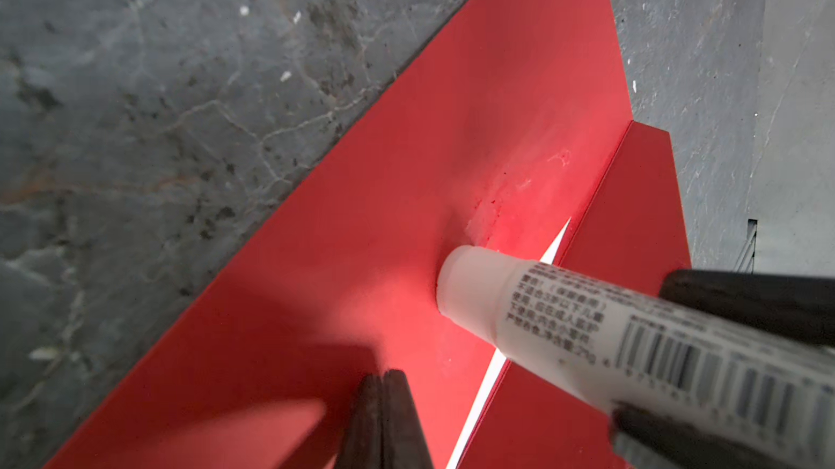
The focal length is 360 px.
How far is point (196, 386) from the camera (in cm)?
7.0
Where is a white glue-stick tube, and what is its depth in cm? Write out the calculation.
Location: (606, 341)
Endpoints: (661, 414), (695, 310)
Apparent span = √((695 − 661)² + (414 − 310)²) = 109 px
Actual span ≈ 2.0 cm
Depth = focal length × actual span / apparent span = 360 × 2.0 / 109 = 6.6 cm
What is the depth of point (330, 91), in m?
0.082
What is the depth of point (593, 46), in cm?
15.4
